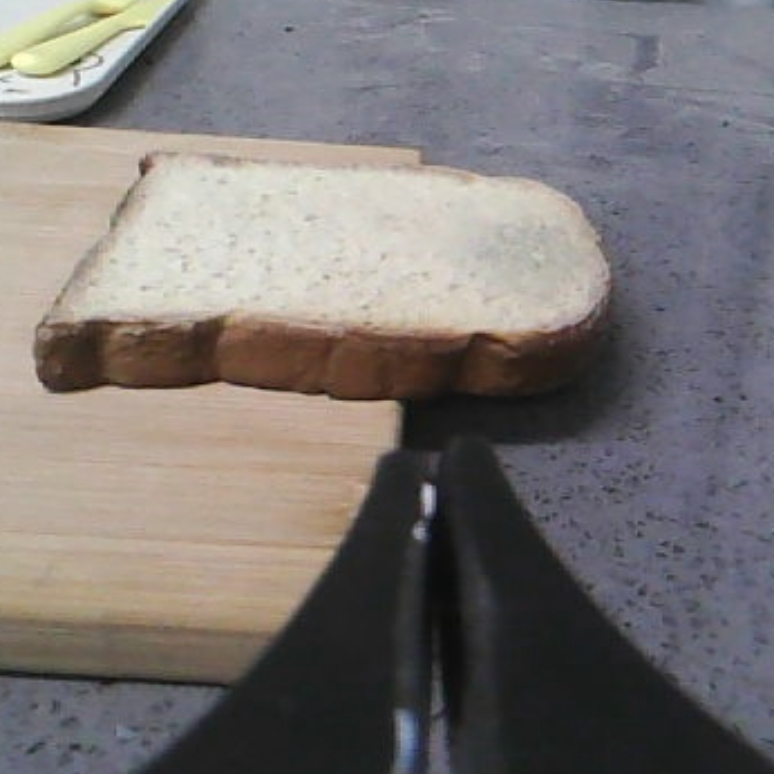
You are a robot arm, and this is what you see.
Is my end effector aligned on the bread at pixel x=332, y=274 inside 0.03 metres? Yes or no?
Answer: no
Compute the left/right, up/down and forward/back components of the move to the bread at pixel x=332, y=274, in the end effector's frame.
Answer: left by 0.028 metres, then down by 0.040 metres, then forward by 0.163 metres
